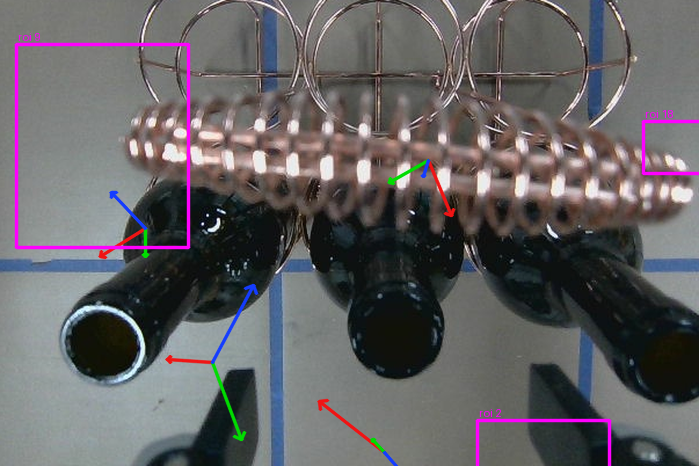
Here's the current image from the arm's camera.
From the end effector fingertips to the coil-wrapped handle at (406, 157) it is 7.0 cm.
